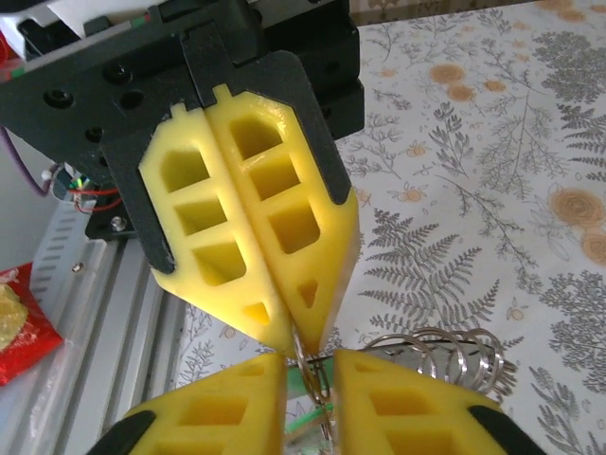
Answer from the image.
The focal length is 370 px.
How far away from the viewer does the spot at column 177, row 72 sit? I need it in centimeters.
About 9.7 cm.
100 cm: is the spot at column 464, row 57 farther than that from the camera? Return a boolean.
false
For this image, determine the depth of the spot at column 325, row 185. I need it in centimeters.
Roughly 8.8 cm.
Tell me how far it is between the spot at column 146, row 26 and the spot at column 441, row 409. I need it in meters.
It's about 0.109 m.
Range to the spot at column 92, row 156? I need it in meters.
Close to 0.112 m.
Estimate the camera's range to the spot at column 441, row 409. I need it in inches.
The spot at column 441, row 409 sits about 2.5 in away.
